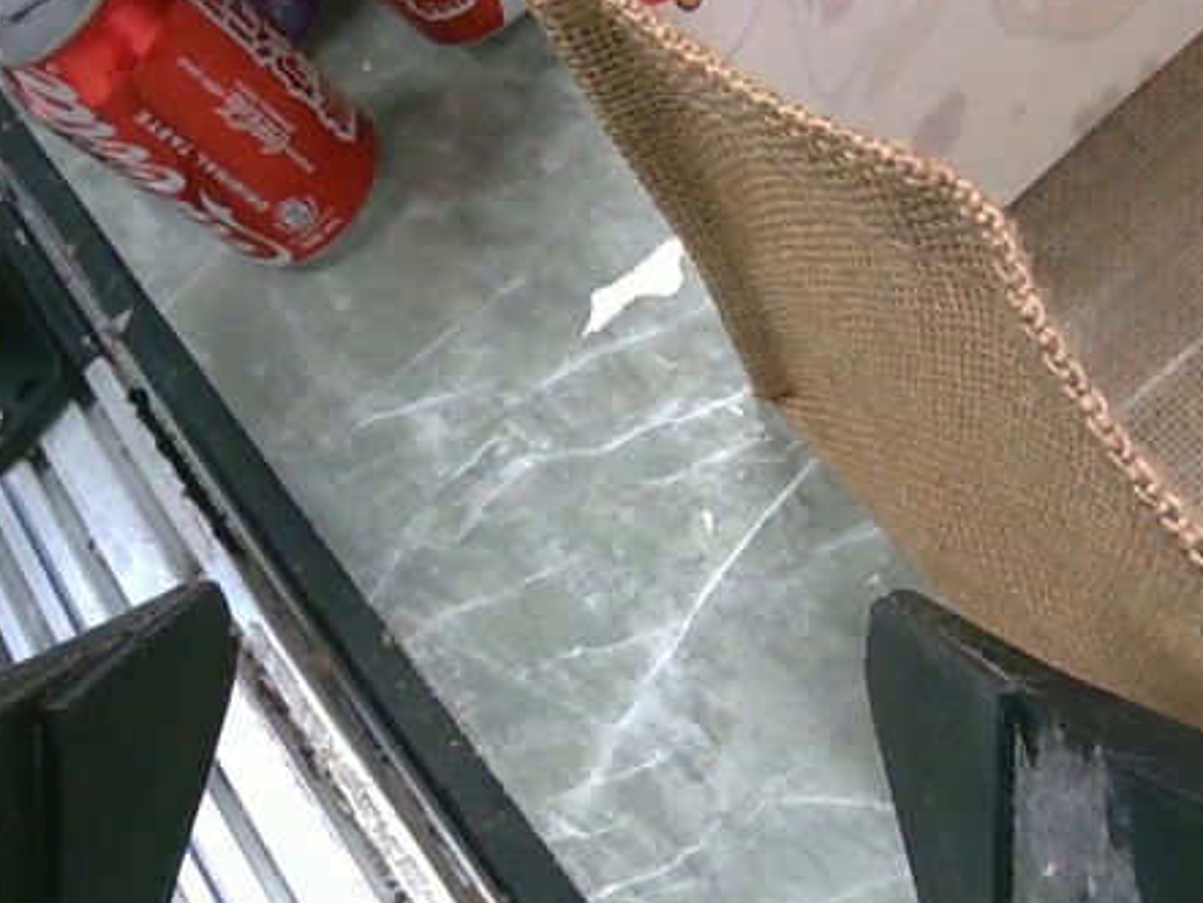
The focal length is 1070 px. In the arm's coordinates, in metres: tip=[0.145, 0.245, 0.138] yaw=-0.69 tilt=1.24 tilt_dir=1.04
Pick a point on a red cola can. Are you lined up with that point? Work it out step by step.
Red cola can: at (129, 50)
Going straight down, the gripper lands at: (800, 697)
Offset right in the image ≈ -0.138 m
Offset up in the image ≈ 0.159 m
Image right, in the arm's axes = (cos(yaw), sin(yaw)) = (cos(-0.69), sin(-0.69)) = (0.771, -0.637)
Image up, in the arm's axes = (-sin(yaw), cos(yaw)) = (0.637, 0.771)
Move = offset right × image right + offset up × image up = -0.138 × (0.771, -0.637) + 0.159 × (0.637, 0.771) = (-0.005, 0.210) m
New position = tip + move = (0.145, 0.245) + (-0.005, 0.210) = (0.140, 0.455) m
Length of the move = √((-0.005)² + 0.210²) = 0.210 m
Lined up (within 0.02 m)? 0.210 ≥ 0.02, so no
